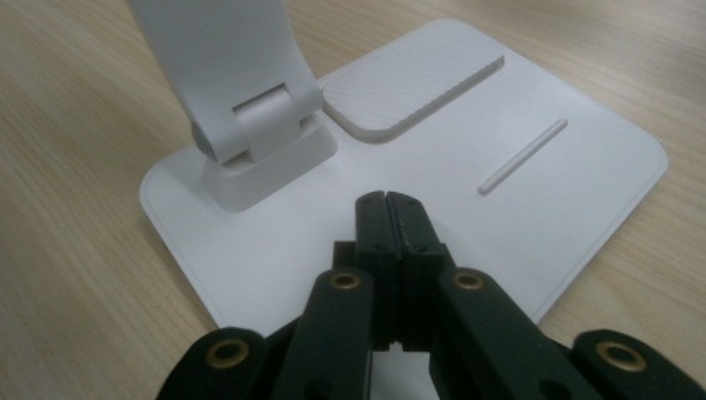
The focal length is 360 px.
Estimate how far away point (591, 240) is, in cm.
11.9
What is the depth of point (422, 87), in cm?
14.9
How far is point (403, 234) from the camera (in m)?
0.082
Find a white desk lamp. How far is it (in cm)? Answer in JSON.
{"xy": [460, 129], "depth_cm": 14.3}
